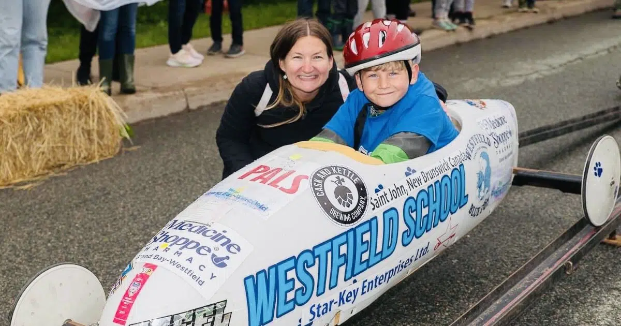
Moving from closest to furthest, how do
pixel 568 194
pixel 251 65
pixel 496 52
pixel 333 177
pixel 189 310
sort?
pixel 189 310 → pixel 333 177 → pixel 568 194 → pixel 251 65 → pixel 496 52

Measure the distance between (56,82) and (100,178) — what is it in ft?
7.96

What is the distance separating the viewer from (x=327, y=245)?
245 centimetres

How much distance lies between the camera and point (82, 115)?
18.2 ft

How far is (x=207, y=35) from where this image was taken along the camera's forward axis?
33.6 ft

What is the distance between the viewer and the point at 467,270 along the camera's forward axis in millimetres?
3674

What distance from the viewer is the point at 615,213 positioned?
375 cm

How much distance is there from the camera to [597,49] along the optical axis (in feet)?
32.2

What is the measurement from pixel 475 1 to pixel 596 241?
37.3ft

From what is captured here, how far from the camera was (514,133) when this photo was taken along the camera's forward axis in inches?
150

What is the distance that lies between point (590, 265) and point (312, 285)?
194 centimetres

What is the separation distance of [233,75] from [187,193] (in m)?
3.03

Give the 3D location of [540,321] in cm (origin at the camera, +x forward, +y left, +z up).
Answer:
(317, -104, -72)

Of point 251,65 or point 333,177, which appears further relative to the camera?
point 251,65

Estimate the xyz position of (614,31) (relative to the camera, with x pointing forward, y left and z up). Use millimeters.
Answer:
(11234, -4856, 2099)

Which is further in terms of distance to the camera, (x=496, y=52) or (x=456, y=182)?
(x=496, y=52)

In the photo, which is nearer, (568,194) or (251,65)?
(568,194)

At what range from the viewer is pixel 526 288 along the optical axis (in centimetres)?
283

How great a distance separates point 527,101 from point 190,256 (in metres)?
5.63

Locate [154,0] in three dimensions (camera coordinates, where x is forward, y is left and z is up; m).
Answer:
(6.64, 1.48, 1.53)

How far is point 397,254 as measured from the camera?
9.10ft

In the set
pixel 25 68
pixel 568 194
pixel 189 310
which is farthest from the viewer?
pixel 25 68

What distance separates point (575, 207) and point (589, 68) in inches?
183
